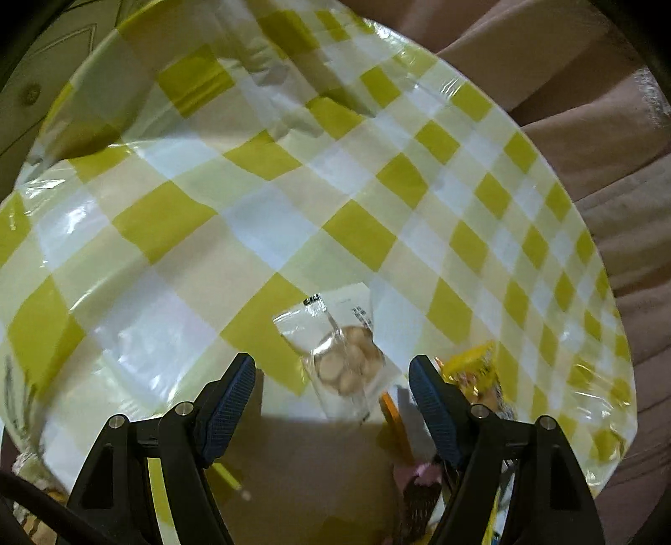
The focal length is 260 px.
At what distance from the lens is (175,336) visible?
0.387 ft

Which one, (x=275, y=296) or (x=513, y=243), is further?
(x=513, y=243)

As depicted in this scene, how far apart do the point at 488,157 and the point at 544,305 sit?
0.248m

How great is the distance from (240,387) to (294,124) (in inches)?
9.62

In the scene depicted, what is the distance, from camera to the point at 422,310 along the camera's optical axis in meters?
0.207

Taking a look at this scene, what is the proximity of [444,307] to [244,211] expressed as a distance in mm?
188

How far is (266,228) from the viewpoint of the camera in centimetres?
17.3

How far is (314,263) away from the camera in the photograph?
0.587 feet

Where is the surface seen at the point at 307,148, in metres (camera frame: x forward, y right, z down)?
(0.231, -0.023, -0.141)

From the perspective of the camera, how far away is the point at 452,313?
225 mm

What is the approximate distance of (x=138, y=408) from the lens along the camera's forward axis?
3.65 inches

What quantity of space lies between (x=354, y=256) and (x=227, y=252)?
0.095 m

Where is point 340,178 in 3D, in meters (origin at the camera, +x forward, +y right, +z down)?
(0.233, 0.010, -0.106)

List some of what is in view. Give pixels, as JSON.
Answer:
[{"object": "clear biscuit packet", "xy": [340, 356]}]

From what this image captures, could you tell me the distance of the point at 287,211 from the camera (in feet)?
0.617

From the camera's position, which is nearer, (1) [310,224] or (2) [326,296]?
(2) [326,296]

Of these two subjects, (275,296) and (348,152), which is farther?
(348,152)

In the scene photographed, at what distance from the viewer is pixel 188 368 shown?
0.376 ft
